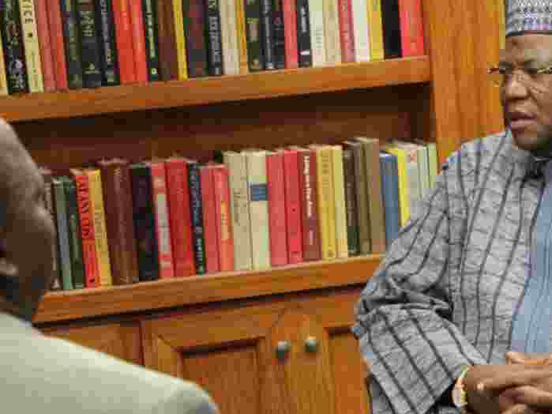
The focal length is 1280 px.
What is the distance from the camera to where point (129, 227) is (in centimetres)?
287

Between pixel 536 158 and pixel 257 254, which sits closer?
pixel 536 158

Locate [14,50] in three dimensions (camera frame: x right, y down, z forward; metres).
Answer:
(-0.57, -0.34, 2.80)

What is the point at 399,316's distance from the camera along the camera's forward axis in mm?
2345

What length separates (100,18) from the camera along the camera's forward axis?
2.81 metres

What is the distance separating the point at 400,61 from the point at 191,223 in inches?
23.9

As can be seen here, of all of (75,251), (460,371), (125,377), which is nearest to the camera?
(125,377)

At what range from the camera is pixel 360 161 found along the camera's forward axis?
2945 mm

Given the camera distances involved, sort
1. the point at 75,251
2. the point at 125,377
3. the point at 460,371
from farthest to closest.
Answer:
the point at 75,251, the point at 460,371, the point at 125,377

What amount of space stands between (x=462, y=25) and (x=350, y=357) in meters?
0.81

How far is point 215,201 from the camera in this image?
290 centimetres

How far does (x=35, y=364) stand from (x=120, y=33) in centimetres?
180

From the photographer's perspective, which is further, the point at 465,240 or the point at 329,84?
the point at 329,84

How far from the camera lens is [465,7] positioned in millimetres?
2935

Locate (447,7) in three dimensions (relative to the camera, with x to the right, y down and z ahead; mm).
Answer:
(392, -456, 2922)

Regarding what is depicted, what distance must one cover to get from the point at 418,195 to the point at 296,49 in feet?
1.47

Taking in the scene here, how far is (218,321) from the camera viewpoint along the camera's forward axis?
2.92 meters

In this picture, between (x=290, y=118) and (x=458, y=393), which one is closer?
(x=458, y=393)

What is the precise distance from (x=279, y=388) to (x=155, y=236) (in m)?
0.45

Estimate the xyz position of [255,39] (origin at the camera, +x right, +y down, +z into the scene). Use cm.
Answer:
(-5, -38, 288)

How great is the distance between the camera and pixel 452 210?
7.93ft

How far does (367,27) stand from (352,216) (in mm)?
434

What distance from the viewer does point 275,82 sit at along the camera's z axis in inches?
114
